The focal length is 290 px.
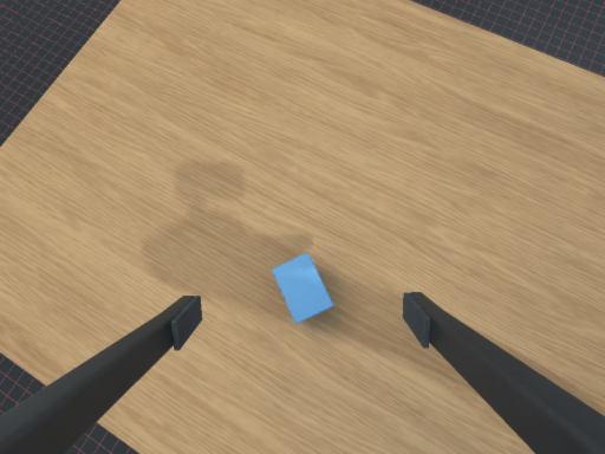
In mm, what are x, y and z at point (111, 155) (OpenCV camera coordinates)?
(-220, -82, 336)

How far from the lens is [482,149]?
0.321 m

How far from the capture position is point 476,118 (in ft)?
1.079

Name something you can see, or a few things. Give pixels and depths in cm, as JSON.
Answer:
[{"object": "block", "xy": [301, 287], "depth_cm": 24.6}]

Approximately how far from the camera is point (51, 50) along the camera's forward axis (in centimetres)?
138.6

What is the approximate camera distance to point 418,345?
280 mm

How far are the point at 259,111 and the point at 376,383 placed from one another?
0.314 meters

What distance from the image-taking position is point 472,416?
0.266 meters

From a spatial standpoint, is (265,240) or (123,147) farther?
(123,147)

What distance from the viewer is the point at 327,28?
0.363m

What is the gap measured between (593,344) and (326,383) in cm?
25.5

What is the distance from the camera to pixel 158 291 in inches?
11.83

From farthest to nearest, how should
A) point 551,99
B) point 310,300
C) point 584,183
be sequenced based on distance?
1. point 551,99
2. point 584,183
3. point 310,300

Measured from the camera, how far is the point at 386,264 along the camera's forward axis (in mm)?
298

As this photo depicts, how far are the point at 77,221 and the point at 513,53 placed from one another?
536 mm

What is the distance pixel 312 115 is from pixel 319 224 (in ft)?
0.425

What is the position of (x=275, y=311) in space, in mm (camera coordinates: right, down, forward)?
(-27, 85, 292)

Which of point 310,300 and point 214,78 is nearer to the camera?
point 310,300
